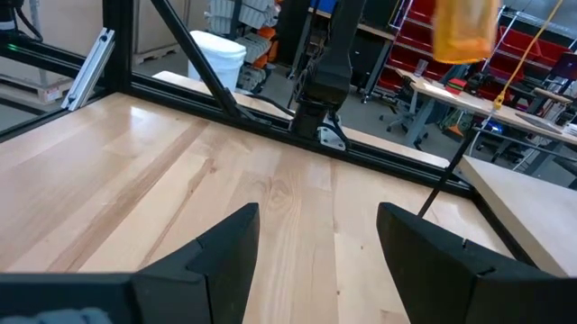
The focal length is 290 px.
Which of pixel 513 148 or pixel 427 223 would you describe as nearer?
pixel 427 223

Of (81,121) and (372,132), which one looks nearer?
(81,121)

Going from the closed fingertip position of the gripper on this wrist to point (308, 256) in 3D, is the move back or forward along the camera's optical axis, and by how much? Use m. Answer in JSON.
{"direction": "forward", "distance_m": 0.225}

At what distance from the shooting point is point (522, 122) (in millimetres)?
2192

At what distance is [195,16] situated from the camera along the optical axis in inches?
130.75

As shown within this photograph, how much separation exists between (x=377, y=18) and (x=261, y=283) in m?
3.780

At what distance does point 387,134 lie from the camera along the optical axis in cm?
316.4

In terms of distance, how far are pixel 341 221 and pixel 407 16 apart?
3.792 metres

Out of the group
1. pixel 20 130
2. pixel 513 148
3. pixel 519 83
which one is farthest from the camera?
pixel 519 83

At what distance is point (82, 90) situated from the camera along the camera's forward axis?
458mm

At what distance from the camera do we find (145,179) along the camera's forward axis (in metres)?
0.364

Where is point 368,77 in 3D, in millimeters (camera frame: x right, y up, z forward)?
(1007, 1108, 3774)

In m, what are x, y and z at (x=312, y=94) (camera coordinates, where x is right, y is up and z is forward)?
(0.038, 0.117, 0.501)

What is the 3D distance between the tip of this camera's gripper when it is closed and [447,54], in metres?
0.185

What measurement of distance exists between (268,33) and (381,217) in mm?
3184

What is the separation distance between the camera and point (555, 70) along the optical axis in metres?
3.476

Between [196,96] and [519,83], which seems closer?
[196,96]

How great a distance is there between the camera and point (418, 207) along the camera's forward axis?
0.498m

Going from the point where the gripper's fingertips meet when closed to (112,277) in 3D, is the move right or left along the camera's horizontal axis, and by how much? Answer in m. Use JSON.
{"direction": "left", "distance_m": 0.032}

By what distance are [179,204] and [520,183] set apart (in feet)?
1.247

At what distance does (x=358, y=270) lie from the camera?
339 mm

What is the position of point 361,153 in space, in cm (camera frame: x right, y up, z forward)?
(14.0, 2.0, 57.2)

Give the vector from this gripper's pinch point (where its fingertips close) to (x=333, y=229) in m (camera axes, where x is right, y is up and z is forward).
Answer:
(0.046, -0.068, 0.279)

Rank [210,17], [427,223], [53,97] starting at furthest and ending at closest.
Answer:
1. [210,17]
2. [53,97]
3. [427,223]

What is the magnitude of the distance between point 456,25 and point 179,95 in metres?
0.499

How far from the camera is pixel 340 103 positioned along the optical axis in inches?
20.10

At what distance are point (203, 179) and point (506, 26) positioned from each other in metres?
4.666
